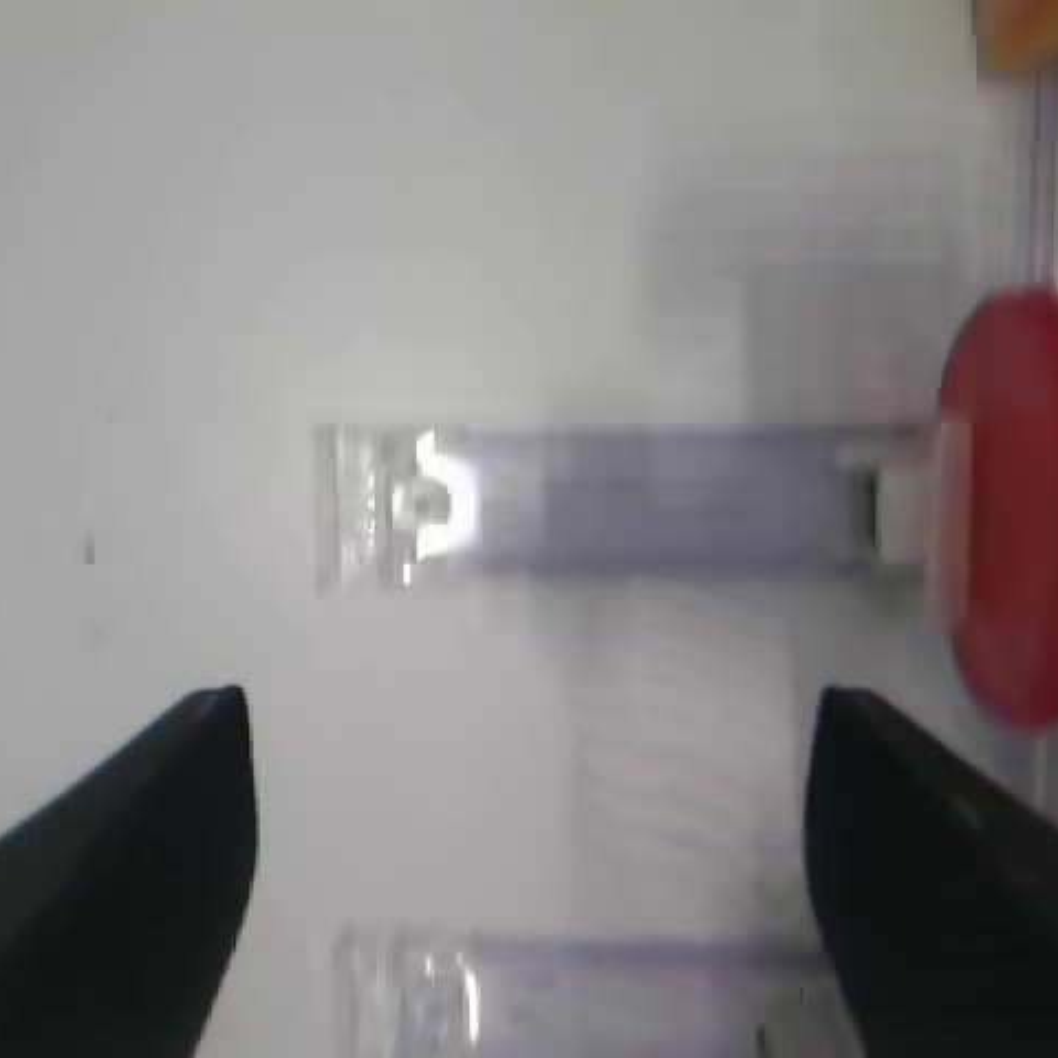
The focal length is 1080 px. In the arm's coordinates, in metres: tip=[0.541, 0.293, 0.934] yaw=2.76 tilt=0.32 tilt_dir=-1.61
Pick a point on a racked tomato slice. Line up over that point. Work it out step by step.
Racked tomato slice: pixel (1026, 532)
Where the gripper would land: (584, 546)
Error right in the image ≈ 0.082 m
Error up in the image ≈ 0.013 m
Image right, in the arm's axes = (cos(yaw), sin(yaw)) = (cos(2.76), sin(2.76)) = (-0.928, 0.372)
Image up, in the arm's axes = (-sin(yaw), cos(yaw)) = (-0.372, -0.928)
Move = error right * image right + error up * image up = 0.082 * (-0.928, 0.372) + 0.013 * (-0.372, -0.928) = (-0.081, 0.018) m
Target = tip + move = (0.541, 0.293) + (-0.081, 0.018) = (0.460, 0.311) m
Length of the move = sqrt((-0.081)^2 + 0.018^2) = 0.083 m
Lined up to begin with (within 0.02 m)? 0.083 >= 0.02, so no
